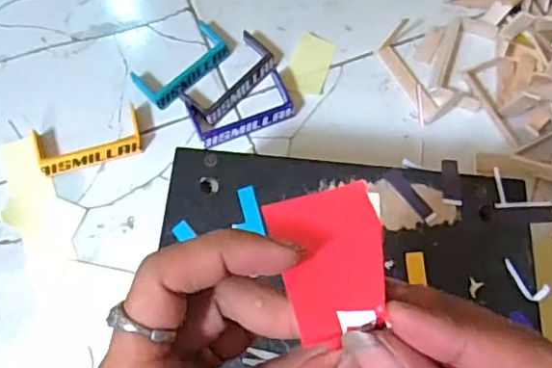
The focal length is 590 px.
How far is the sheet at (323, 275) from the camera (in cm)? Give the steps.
Edge pixels: (289, 198), (336, 348)
Real span ~ 5.4 cm
Span in the image = sqrt((336 - 289)**2 + (348 - 198)**2) = 157 px
Distance = focal length * real span / span in the image = 590 * 5.4 / 157 = 20.3 cm
